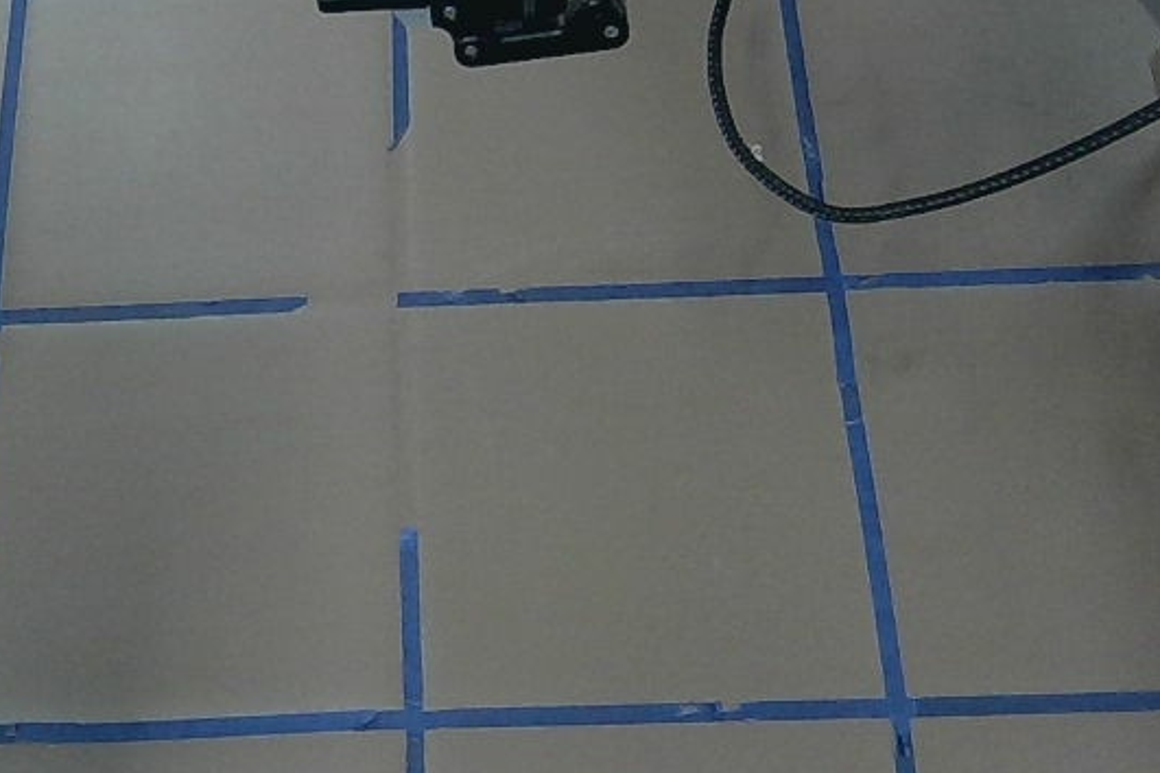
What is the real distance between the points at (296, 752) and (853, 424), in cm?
34.9
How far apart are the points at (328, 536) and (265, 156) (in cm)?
24.4
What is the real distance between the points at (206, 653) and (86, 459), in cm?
13.3
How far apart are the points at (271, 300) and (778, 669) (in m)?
0.35
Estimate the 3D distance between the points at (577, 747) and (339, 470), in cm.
19.3
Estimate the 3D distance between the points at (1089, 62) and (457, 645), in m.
0.52
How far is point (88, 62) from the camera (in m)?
0.96
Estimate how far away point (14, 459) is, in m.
0.86
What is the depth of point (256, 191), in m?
0.92
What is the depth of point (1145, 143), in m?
0.90
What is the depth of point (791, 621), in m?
0.80
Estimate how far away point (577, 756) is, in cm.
77.5
